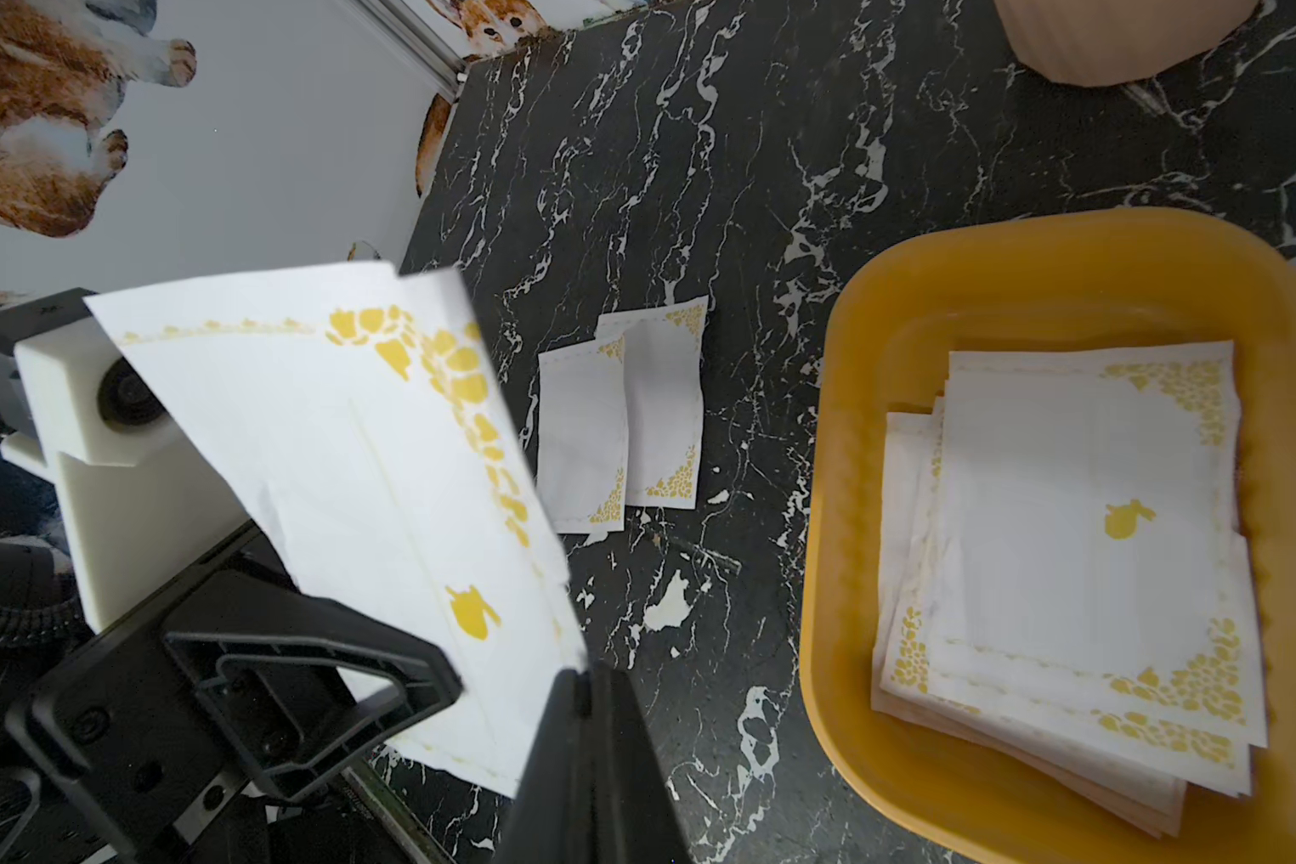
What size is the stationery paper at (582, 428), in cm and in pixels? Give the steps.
True size ≈ 14.3 cm
Opposite edges: (580, 533), (584, 343)
Apparent size = √((584 - 580)² + (533 - 343)²) = 190 px
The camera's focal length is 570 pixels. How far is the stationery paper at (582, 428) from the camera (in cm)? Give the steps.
Distance from the camera = focal length × true size / apparent size = 570 × 14.3 / 190 = 42.9 cm
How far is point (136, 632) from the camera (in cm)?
14.1
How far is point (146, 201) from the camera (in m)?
0.57
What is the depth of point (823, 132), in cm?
40.9
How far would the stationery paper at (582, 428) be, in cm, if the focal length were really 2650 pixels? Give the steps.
Distance from the camera = focal length × true size / apparent size = 2650 × 14.3 / 190 = 199.4 cm
